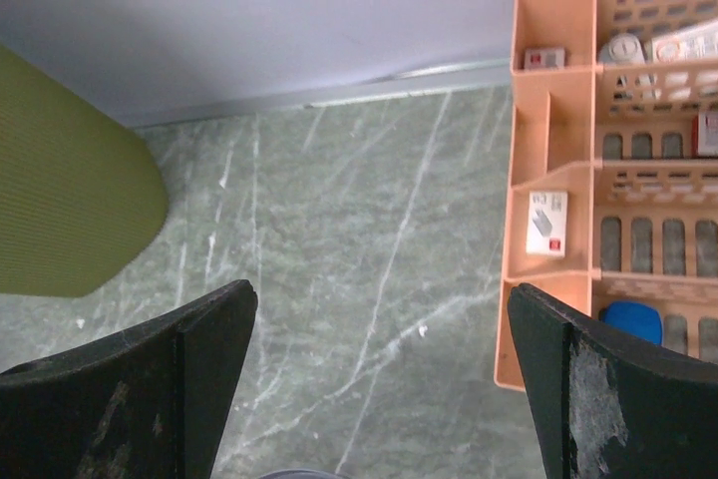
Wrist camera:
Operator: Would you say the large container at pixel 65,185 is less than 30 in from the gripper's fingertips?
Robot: Yes.
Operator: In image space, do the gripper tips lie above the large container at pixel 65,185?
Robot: No.
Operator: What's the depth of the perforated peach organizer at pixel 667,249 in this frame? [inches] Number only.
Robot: 14.0
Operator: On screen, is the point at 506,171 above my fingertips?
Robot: Yes.
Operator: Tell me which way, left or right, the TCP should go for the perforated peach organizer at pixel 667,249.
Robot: right
